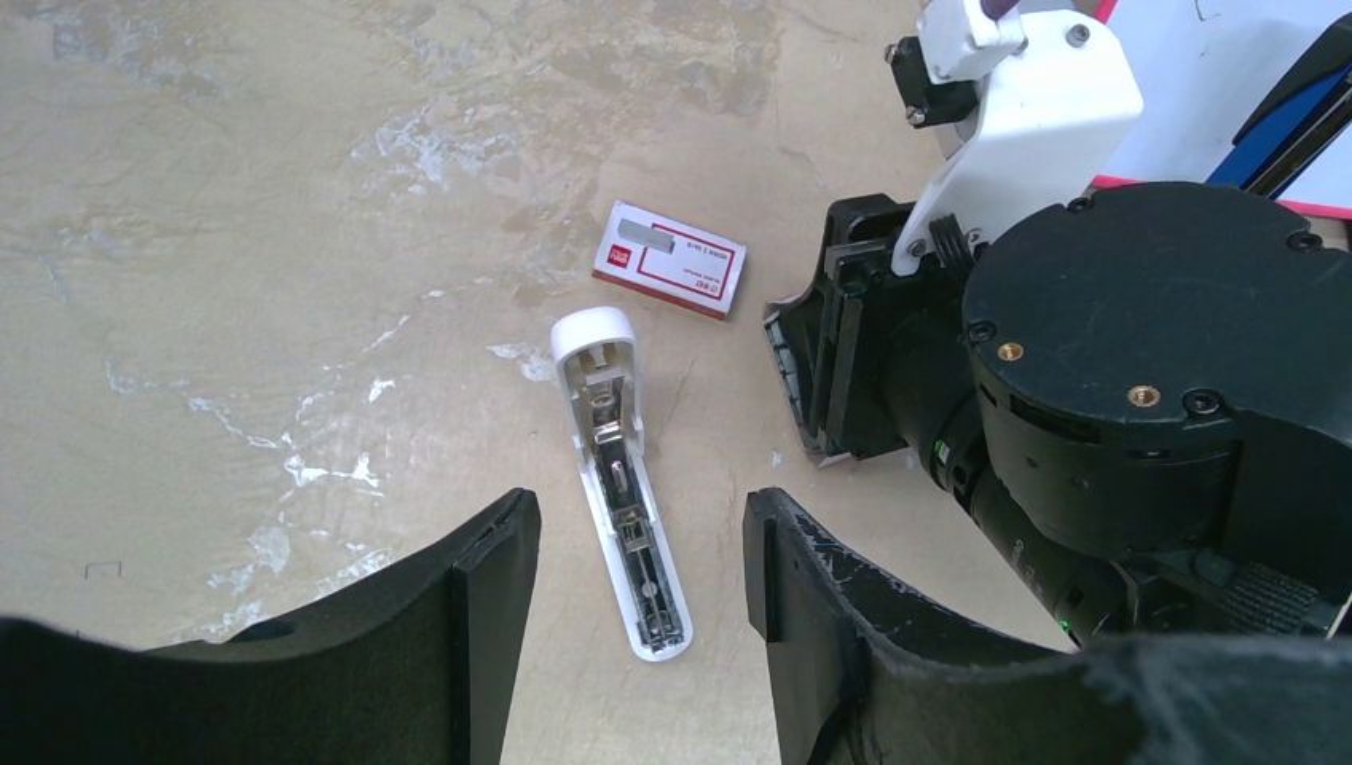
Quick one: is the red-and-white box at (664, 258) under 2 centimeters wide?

No

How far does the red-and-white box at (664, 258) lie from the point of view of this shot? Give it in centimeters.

33.0 centimeters

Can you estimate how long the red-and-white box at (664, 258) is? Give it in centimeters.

6.7 centimeters

